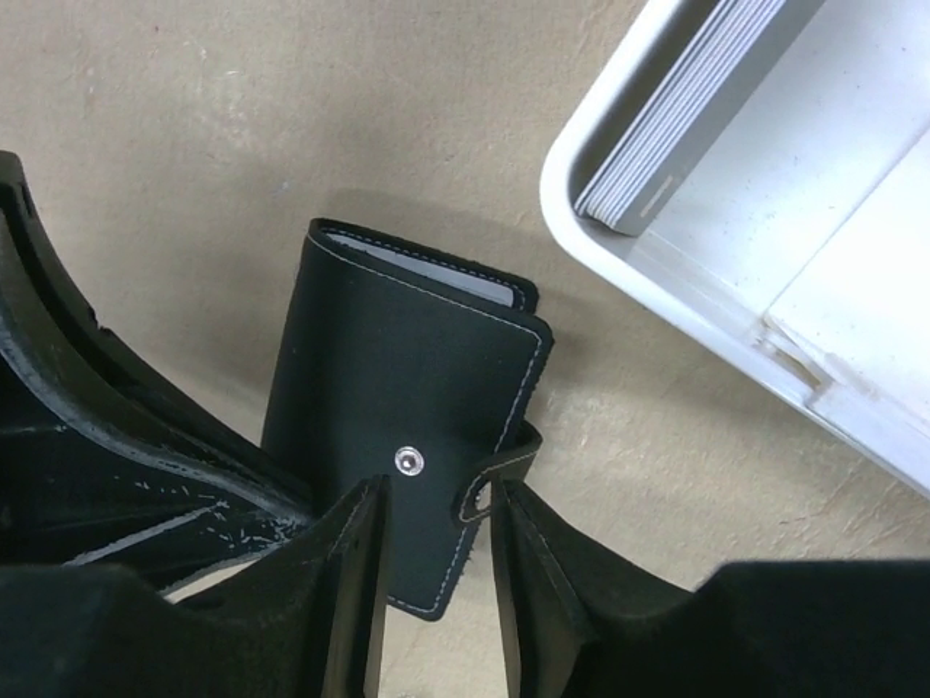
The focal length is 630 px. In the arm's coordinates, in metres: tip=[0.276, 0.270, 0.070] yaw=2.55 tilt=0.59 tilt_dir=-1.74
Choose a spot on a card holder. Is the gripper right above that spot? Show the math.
Card holder: pixel (414, 342)
Going straight down, the gripper lands at: (464, 470)
Gap right in the picture: about -0.015 m
Gap up in the picture: about 0.033 m
Picture right, in the arm's axes = (cos(yaw), sin(yaw)) = (cos(2.55), sin(2.55)) = (-0.830, 0.558)
Picture up, in the arm's axes = (-sin(yaw), cos(yaw)) = (-0.558, -0.830)
Move = gap right * picture right + gap up * picture up = -0.015 * (-0.830, 0.558) + 0.033 * (-0.558, -0.830) = (-0.006, -0.036) m
Goal = tip + move = (0.276, 0.270) + (-0.006, -0.036) = (0.270, 0.234) m
Distance to move = sqrt((-0.006)^2 + (-0.036)^2) = 0.036 m
Lined up (within 0.02 m)? 0.036 >= 0.02, so no
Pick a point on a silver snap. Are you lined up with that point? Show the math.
Silver snap: pixel (410, 461)
Going straight down, the gripper lands at: (464, 470)
Gap right in the picture: about -0.017 m
Gap up in the picture: about -0.002 m
Picture right, in the arm's axes = (cos(yaw), sin(yaw)) = (cos(2.55), sin(2.55)) = (-0.830, 0.558)
Picture up, in the arm's axes = (-sin(yaw), cos(yaw)) = (-0.558, -0.830)
Move = gap right * picture right + gap up * picture up = -0.017 * (-0.830, 0.558) + (-0.002) * (-0.558, -0.830) = (0.015, -0.008) m
Goal = tip + move = (0.276, 0.270) + (0.015, -0.008) = (0.291, 0.262) m
Distance to move = sqrt(0.015^2 + (-0.008)^2) = 0.017 m
Lined up (within 0.02 m)? 0.017 < 0.02, so yes
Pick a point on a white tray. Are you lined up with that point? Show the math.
White tray: pixel (843, 253)
Going straight down, the gripper lands at: (464, 470)
Gap right in the picture: about 0.096 m
Gap up in the picture: about 0.058 m
Picture right, in the arm's axes = (cos(yaw), sin(yaw)) = (cos(2.55), sin(2.55)) = (-0.830, 0.558)
Picture up, in the arm's axes = (-sin(yaw), cos(yaw)) = (-0.558, -0.830)
Move = gap right * picture right + gap up * picture up = 0.096 * (-0.830, 0.558) + 0.058 * (-0.558, -0.830) = (-0.112, 0.005) m
Goal = tip + move = (0.276, 0.270) + (-0.112, 0.005) = (0.164, 0.275) m
Distance to move = sqrt((-0.112)^2 + 0.005^2) = 0.112 m
Lined up (within 0.02 m)? 0.112 >= 0.02, so no
